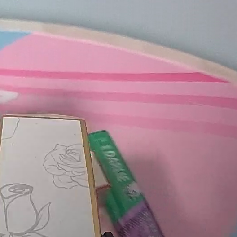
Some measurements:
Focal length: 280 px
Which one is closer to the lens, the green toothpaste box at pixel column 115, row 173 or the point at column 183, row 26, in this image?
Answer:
The green toothpaste box at pixel column 115, row 173 is nearer the lens.
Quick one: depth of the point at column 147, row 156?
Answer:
Roughly 31.3 cm.
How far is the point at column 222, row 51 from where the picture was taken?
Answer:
Depth: 45.8 cm.
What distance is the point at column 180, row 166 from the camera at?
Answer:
Roughly 31.3 cm.
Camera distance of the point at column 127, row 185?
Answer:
The point at column 127, row 185 sits about 28.2 cm away.
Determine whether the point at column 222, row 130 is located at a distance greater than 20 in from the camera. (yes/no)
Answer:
No
